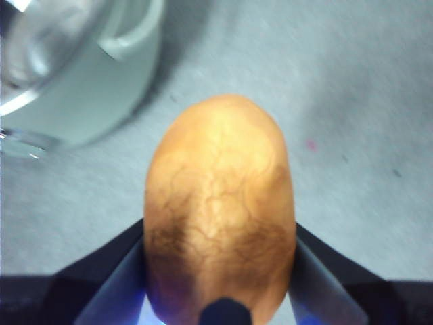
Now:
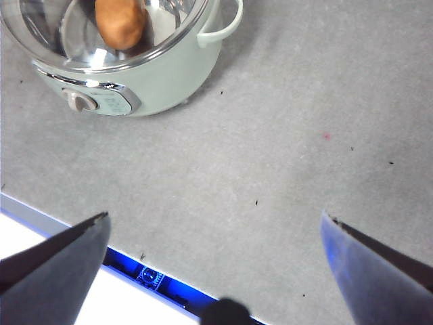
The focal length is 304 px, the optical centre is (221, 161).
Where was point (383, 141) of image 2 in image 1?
[387, 141]
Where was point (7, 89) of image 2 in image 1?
out of view
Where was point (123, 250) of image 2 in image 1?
hidden
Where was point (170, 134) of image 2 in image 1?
[114, 161]
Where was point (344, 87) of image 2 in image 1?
[331, 72]
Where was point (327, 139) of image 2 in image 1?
[313, 148]
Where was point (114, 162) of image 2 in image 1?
[52, 205]
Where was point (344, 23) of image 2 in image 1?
out of view
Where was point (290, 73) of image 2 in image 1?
[259, 61]
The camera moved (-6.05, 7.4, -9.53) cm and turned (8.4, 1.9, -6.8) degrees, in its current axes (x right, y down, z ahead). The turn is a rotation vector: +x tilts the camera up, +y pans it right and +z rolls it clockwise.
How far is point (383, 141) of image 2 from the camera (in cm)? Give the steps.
In image 1: (387, 141)
Lens distortion: small
Without the rotation = (387, 141) rotated by (-8.4, -1.9, 6.8) degrees = (374, 205)
Disparity in y = 205 - 141 = 64 px
Pixels from centre = 205 - 161 = 44 px
Depth = (focal length * move down - pixels from centre * move ahead) / disparity = (304 * 7.4 - 44 * (-9.53)) / 64 = (2249.6 - (-419.32)) / 64 = 2668.92 / 64 = 41.7 cm
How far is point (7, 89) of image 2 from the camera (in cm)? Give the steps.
In image 1: out of view, so can't triangulate
Depth ~ 46.0 cm
